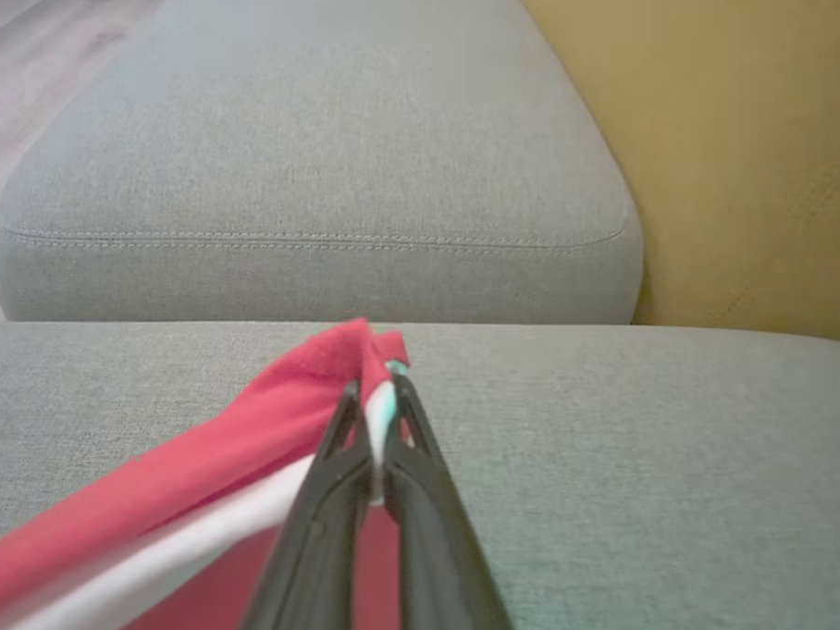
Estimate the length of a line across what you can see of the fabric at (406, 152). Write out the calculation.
True size ≈ 50.3 cm
Opposite edges: (30, 150), (609, 154)
Size in the image = √((609 - 30)² + (154 - 150)²) = 579 px
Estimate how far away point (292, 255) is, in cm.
34.1
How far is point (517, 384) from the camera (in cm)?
21.6
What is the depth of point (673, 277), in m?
0.382
